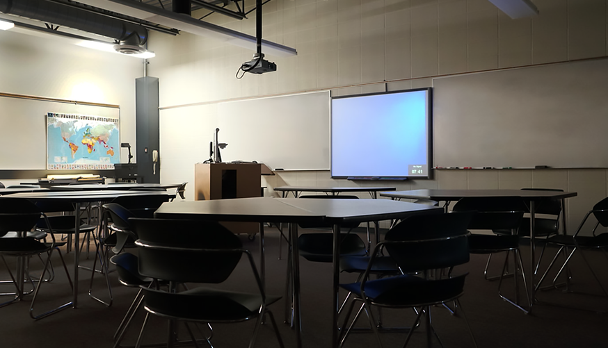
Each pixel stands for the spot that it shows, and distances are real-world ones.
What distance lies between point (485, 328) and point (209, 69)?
7818mm

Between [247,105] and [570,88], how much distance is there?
5366 millimetres

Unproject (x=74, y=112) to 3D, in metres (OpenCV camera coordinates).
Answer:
(-4.68, -1.26, 9.45)

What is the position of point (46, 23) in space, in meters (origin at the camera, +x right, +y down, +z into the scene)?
(-4.79, -2.82, 8.68)

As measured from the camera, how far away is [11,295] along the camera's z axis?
11.9ft

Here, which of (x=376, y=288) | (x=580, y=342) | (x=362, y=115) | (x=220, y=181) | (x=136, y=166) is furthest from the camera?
(x=136, y=166)

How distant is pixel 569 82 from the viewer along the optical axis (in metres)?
5.60

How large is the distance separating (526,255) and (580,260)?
0.53m

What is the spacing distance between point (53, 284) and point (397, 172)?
15.5 feet

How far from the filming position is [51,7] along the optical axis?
7569 mm

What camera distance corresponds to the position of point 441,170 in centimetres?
657

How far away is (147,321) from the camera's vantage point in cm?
181

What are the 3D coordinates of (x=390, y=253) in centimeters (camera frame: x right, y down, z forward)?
(32, 30, 171)

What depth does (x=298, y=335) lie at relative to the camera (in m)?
2.02

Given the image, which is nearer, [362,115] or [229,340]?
[229,340]

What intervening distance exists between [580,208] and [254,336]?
5349mm

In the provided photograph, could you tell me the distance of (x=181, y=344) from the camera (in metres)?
2.56

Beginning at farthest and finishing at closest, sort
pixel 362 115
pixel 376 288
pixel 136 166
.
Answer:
pixel 136 166 > pixel 362 115 > pixel 376 288

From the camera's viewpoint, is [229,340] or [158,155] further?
[158,155]

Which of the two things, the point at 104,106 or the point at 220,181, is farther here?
the point at 104,106

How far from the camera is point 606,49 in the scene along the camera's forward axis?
5344 mm

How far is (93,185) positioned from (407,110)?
14.3 ft

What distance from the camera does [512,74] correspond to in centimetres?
597
